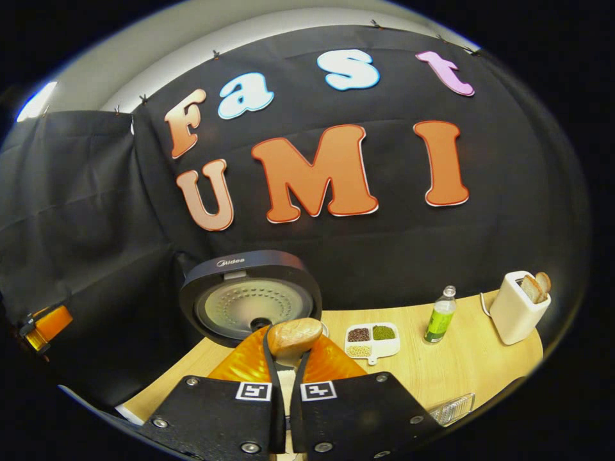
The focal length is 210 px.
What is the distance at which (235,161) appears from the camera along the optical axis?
675mm

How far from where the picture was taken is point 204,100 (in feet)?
2.041

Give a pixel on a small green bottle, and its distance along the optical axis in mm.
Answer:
(439, 318), 391 mm

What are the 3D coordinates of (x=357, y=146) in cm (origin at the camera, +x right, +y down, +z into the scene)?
(16.2, -29.3, 57.5)

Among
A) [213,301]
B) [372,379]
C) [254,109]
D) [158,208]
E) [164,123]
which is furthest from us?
[158,208]

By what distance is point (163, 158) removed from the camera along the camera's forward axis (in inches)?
31.27

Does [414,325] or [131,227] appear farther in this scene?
[131,227]

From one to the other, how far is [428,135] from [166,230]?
49.54 inches

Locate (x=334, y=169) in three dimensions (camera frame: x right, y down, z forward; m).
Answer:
(0.086, -0.214, 0.611)

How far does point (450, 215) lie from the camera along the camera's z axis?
56.9cm

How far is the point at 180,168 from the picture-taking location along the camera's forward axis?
76.3 centimetres

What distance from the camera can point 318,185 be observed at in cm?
63.6

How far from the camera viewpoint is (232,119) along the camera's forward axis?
2.066 ft

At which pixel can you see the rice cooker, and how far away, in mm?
(250, 298), 304 mm

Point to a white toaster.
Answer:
[517, 307]

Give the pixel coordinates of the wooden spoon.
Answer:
[294, 337]

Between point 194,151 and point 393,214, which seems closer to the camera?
point 393,214

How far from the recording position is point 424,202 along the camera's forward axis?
584 mm

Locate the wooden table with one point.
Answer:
[449,371]

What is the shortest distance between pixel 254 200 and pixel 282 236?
0.183 metres

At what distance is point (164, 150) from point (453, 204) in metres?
1.255

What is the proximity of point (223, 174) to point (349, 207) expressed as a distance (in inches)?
18.83

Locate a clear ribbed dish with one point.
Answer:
(451, 406)
